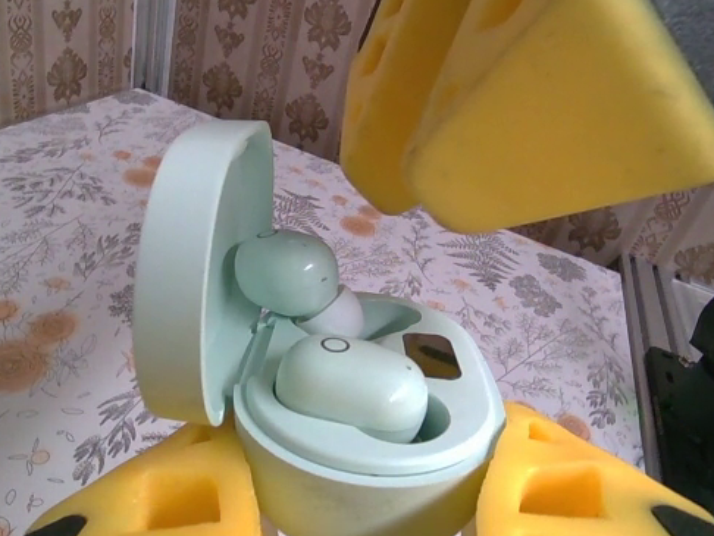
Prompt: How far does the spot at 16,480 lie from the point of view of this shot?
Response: The distance between the lens and the spot at 16,480 is 31.6cm.

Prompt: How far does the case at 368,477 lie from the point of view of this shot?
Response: The distance between the lens and the case at 368,477 is 7.5cm.

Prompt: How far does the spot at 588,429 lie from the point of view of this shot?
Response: The distance between the lens and the spot at 588,429 is 46.3cm.

